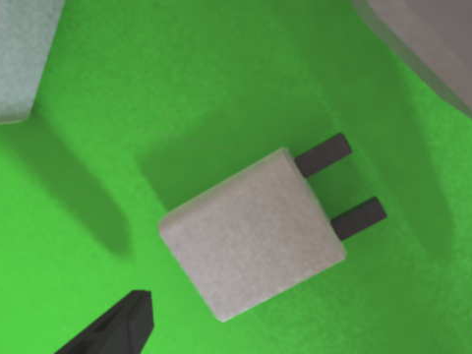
Which way and how far, horizontally and vertically, to line the fingers up with the charger at <5, 57>?

77 millimeters to the left, 72 millimeters up

how far forward along the gripper's axis is the spot at pixel <96, 113> relative to the finger tips

15 millimeters

How far forward until the jaws are level with the spot at pixel <338, 55>?

15 millimeters

teleop check: sideways distance from claw to the spot at pixel <338, 55>?

6 millimeters to the right

Do you need to move left to be aligned with the plug at <263, 229>? Answer yes or no.

Yes

Estimate how far from the lens the plug at <263, 229> is.

109 millimeters

How far does the arm still need to advance before the fingertips are even with the spot at pixel <368, 62>?

15 millimeters

Does the spot at pixel <96, 113> appear on the left or right relative to the tool tip?

Left

